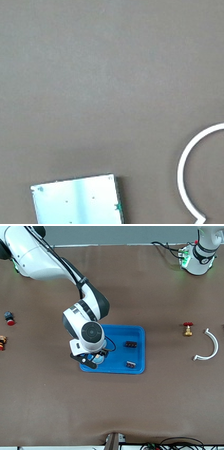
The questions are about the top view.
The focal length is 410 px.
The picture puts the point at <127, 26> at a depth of 64.7cm.
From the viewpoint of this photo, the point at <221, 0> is 61.5cm away.
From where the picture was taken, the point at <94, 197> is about 61.9cm away.
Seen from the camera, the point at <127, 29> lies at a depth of 64.7cm.
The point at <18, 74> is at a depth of 68.6cm.
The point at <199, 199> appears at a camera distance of 61.8cm.
